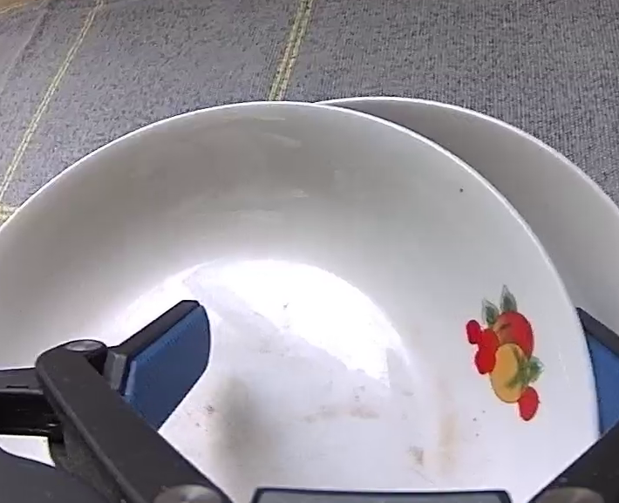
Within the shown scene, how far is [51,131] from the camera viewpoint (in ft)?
1.031

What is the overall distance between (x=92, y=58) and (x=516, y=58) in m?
0.225

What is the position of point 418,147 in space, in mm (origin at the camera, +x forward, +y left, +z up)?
(145, -25, 23)

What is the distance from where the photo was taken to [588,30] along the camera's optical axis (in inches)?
8.66

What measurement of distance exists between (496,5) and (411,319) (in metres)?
0.158

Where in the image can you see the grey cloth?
(465,21)

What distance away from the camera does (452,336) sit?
0.139 m

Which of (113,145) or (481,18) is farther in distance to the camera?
(481,18)

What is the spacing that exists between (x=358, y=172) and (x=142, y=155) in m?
0.064

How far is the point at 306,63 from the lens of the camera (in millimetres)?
265

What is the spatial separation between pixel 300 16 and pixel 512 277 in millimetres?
197

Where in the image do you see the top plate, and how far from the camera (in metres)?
(281, 264), 0.171 metres

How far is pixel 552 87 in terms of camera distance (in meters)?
0.215

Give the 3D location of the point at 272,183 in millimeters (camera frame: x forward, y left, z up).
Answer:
(171, 10, 18)

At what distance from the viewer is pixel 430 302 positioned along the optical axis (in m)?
0.145

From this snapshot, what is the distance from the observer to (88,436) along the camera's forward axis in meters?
0.073

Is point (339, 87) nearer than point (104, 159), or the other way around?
point (104, 159)

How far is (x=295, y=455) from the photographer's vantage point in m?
0.148

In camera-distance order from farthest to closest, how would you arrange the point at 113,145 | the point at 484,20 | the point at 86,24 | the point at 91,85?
the point at 86,24 > the point at 91,85 > the point at 484,20 > the point at 113,145
